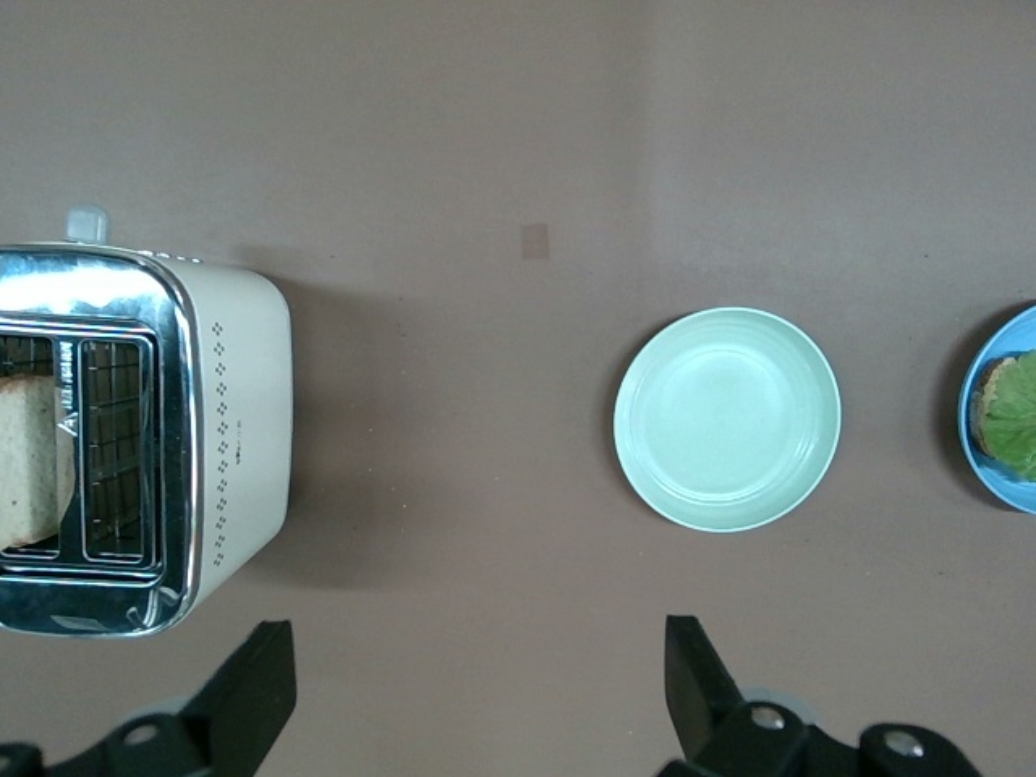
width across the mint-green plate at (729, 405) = 19.9 cm.
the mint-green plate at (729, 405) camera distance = 55.8 cm.
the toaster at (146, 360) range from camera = 37.3 cm.
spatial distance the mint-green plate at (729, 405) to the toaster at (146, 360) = 45.0 cm.
